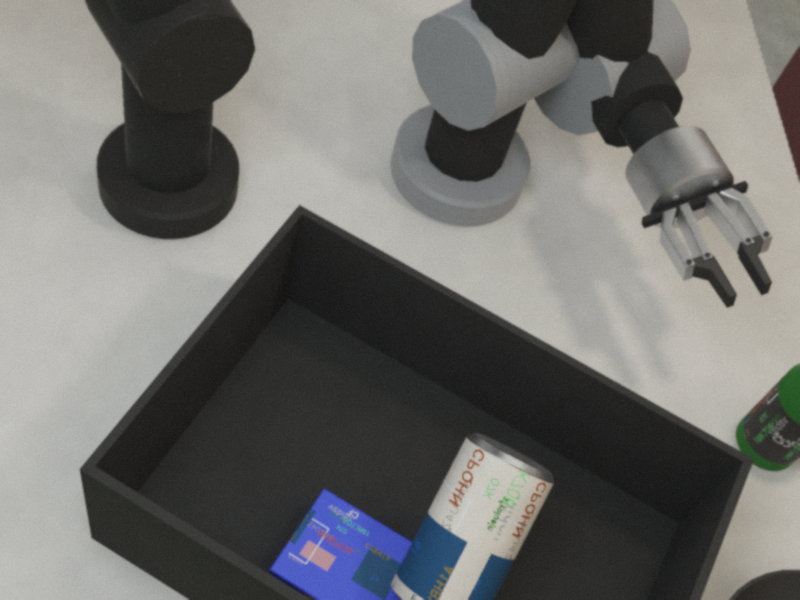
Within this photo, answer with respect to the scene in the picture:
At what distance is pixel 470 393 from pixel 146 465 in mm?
262

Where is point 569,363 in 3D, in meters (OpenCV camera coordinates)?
(0.123, 0.046, 0.775)

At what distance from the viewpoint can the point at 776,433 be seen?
0.856 m

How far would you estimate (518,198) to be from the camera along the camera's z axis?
0.994m

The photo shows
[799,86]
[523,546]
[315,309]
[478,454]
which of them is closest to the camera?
[478,454]

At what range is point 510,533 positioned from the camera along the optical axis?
700 millimetres

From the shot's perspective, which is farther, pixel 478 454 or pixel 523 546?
pixel 523 546

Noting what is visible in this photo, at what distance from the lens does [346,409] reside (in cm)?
85.5

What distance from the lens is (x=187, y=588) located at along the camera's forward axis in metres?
0.736

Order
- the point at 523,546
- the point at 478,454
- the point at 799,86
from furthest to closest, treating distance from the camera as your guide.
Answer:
the point at 799,86
the point at 523,546
the point at 478,454

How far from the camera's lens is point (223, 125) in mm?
998

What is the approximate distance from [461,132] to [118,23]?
1.001 feet

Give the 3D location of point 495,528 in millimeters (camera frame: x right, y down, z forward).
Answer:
(62, 148, 695)

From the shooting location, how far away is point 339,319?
0.886m

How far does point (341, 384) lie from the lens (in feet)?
2.843

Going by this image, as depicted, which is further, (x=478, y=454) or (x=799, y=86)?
(x=799, y=86)

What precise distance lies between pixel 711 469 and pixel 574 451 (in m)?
0.114

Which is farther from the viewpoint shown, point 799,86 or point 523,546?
point 799,86

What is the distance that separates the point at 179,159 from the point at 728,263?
0.518 metres

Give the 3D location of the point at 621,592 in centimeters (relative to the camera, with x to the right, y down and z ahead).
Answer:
(16.8, 22.2, 81.1)

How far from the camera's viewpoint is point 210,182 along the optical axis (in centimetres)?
91.5

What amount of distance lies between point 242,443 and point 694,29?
28.15 inches

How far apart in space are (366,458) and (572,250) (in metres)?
0.295
